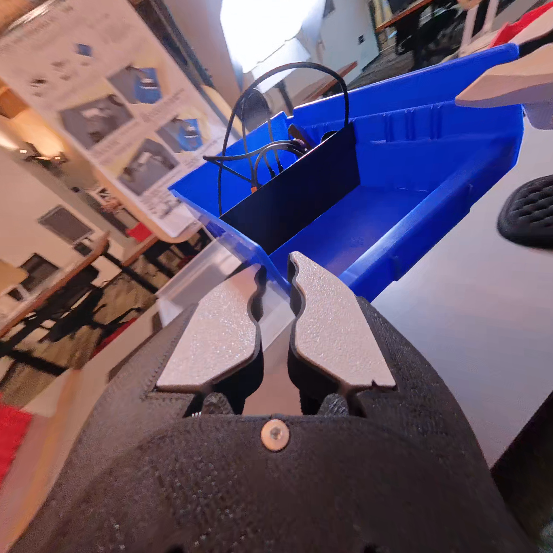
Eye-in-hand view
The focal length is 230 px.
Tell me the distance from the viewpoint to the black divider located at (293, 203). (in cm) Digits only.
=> 25.9
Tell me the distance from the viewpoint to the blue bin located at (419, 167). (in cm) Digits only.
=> 22.8
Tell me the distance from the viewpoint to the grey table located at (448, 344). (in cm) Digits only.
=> 25.9
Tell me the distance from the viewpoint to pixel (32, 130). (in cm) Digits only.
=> 473.9
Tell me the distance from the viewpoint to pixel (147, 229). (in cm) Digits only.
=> 173.8
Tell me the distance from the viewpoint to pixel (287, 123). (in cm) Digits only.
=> 34.7
